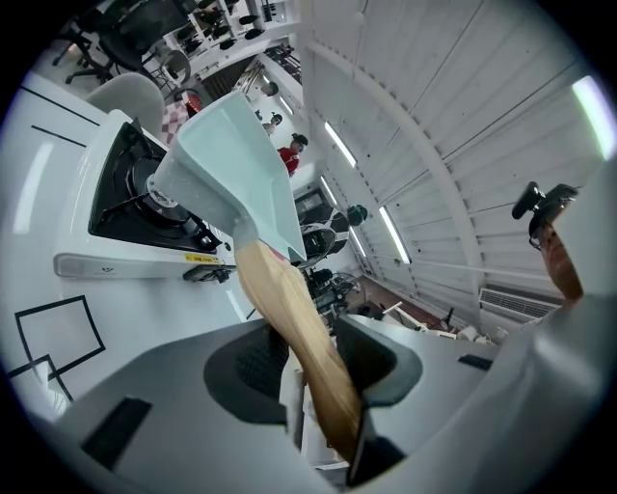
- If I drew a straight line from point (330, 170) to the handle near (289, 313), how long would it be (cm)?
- My estimate is 559.2 centimetres.
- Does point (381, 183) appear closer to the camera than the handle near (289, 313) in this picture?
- no
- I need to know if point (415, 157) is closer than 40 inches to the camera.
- no
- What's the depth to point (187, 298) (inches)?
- 8.8 inches, roughly.
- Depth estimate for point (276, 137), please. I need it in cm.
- Approximately 438.0 centimetres.
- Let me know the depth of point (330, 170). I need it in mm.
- About 4885 millimetres.
